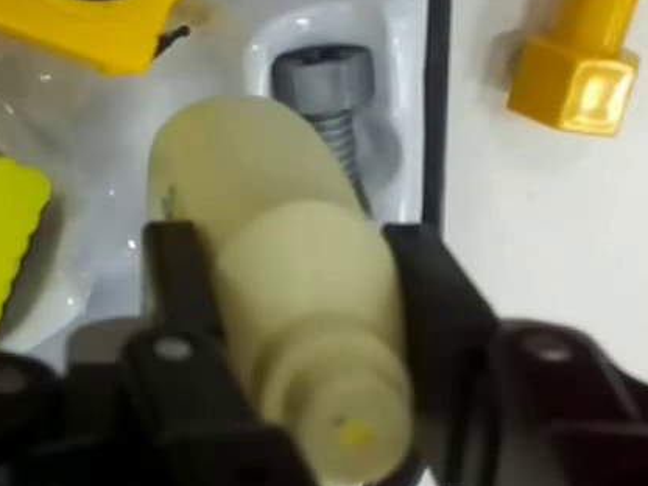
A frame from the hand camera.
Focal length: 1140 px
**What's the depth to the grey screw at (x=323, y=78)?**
0.231 m

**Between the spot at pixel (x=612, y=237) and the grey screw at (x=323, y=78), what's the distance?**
0.126 m

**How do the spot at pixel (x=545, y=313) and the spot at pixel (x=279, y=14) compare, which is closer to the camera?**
the spot at pixel (x=279, y=14)

